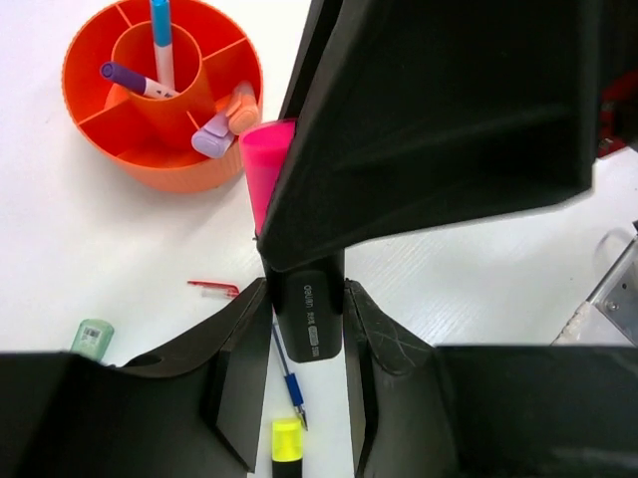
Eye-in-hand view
The surface at (302, 142) is how far from the camera? 8.5 cm
Which one is more distant from the lens: the surface at (482, 151) or the surface at (177, 204)? the surface at (177, 204)
Compute the depth of the surface at (589, 113) in camera coordinates. 7.0 cm
